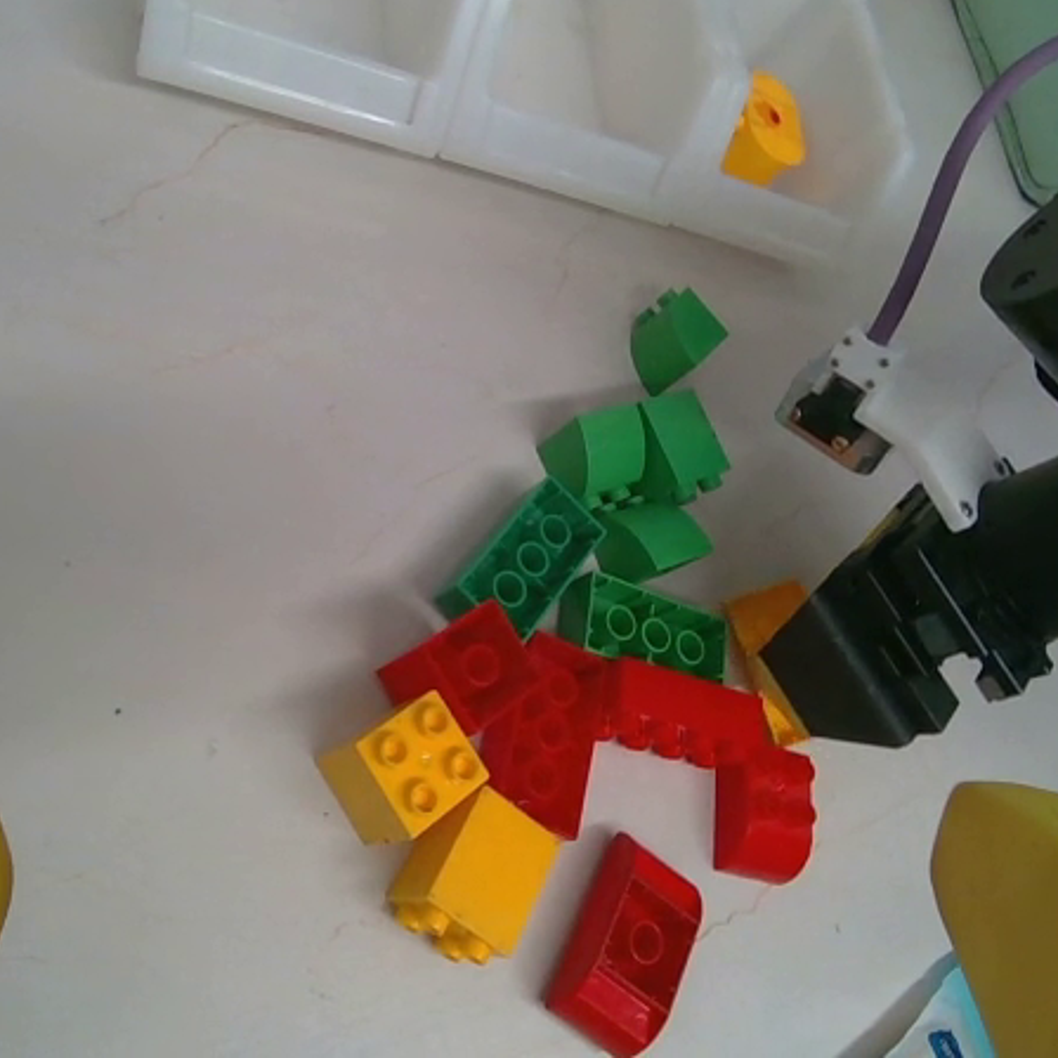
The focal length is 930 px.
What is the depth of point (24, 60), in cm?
34.0
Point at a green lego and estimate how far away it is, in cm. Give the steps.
Location: (537, 551)
Edge pixels: (492, 539), (558, 599)
Size in pixels = √((558 − 492)² + (599 − 539)²) = 89 px
Physical size ≈ 3.2 cm
Distance from the camera = focal length × physical size ÷ size in pixels = 930 × 3.2 ÷ 89 = 33.4 cm
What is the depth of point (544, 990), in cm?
29.9
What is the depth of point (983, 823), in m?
0.086
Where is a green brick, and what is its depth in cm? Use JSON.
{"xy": [617, 619], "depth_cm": 34.5}
